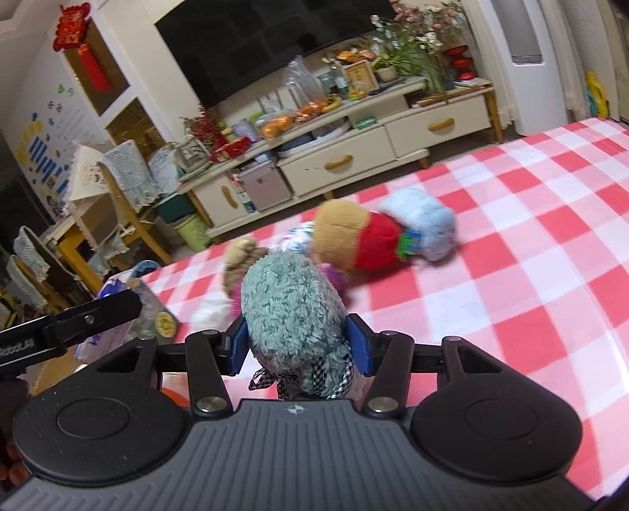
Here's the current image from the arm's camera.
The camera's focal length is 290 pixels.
The checked cloth at (511, 255) is how far from the camera?
A) 74 centimetres
B) 14 centimetres
C) 24 centimetres
D) 42 centimetres
Answer: C
The teal plush at (291, 310) is how far from the camera?
A) 11 centimetres
B) 7 centimetres
Answer: A
Point (419, 392) is how far from the camera?
A) 35 centimetres
B) 18 centimetres
Answer: B
Point (447, 146) is how far from the camera?
A) 414 centimetres
B) 125 centimetres
C) 228 centimetres
Answer: B
Point (384, 99) is how far from the camera?
A) 267 centimetres
B) 172 centimetres
C) 110 centimetres
Answer: C
Point (423, 369) is how far from the camera?
A) 8 centimetres
B) 15 centimetres
Answer: A
Where along the depth axis is point (219, 403), counting from the camera?
A) 6 centimetres
B) 2 centimetres
C) 4 centimetres
D) 1 centimetre
Answer: A
